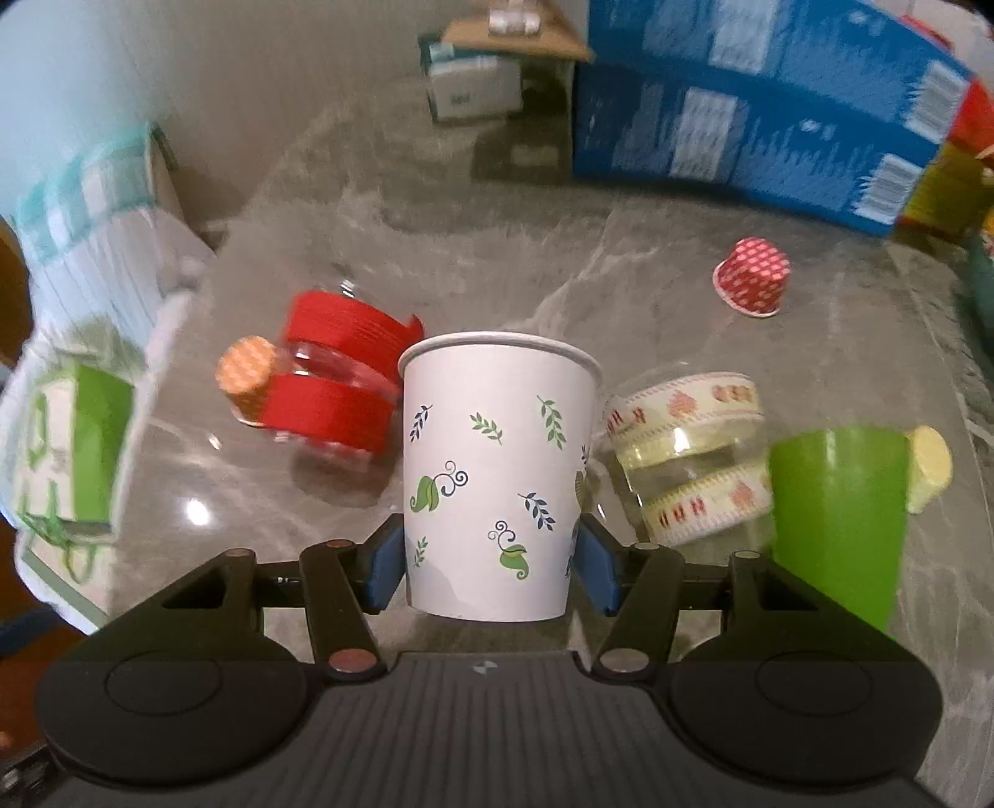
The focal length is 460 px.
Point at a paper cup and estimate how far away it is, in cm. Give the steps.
Position in the image: (498, 408)
Edge pixels: (499, 332), (499, 621)
Span in the image = 621 - 332 = 289 px
Actual span ≈ 7.5 cm
Distance from the camera = focal length × actual span / span in the image = 460 × 7.5 / 289 = 11.9 cm
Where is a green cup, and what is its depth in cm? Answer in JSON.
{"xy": [840, 483], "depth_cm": 14.3}
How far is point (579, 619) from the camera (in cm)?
18.8
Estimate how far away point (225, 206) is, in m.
0.614
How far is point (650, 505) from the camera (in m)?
0.174
